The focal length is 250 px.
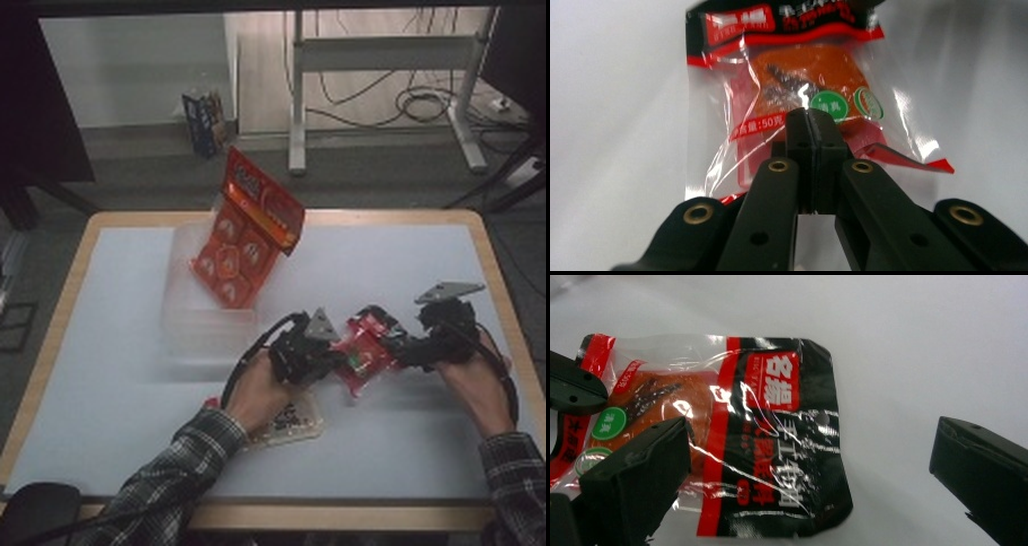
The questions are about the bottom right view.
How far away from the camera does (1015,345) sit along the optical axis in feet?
0.581

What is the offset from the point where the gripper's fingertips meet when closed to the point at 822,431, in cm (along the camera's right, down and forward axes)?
(0.9, 0.5, 2.0)

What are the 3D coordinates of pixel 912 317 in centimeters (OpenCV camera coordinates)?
(9.5, -7.1, 18.7)

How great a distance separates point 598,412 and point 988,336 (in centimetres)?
25.4

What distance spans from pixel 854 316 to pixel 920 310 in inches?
2.09

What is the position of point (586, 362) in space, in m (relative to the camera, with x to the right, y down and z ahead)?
(-0.110, -0.026, 0.133)

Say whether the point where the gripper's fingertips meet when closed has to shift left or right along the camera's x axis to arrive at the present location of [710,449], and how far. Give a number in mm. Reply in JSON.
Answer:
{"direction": "left", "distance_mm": 45}

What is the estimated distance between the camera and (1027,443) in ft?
0.474

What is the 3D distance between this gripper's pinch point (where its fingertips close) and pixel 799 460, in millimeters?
21

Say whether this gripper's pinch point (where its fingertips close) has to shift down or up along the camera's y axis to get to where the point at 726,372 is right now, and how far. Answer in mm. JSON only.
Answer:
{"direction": "up", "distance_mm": 28}

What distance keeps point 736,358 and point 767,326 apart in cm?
4.9

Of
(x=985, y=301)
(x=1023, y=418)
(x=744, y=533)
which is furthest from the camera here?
(x=985, y=301)

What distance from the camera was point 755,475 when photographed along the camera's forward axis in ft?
0.374

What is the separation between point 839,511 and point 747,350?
0.104 m

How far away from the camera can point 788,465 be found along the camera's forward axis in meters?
0.119

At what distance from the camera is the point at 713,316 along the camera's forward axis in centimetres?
18.5

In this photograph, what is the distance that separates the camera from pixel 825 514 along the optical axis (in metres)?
0.116

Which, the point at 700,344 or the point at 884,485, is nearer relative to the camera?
the point at 884,485

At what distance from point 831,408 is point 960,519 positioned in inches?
3.47

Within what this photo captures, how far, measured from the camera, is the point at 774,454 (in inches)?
4.75

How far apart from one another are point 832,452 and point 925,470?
0.182ft

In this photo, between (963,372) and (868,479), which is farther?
(963,372)

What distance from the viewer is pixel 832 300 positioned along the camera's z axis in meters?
0.195

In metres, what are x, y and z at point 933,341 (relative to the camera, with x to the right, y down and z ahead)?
(0.106, -0.050, 0.177)

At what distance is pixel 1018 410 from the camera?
0.507ft

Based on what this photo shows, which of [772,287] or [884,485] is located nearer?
[884,485]

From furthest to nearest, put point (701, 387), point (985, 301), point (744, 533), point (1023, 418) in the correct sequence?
point (985, 301) → point (1023, 418) → point (701, 387) → point (744, 533)
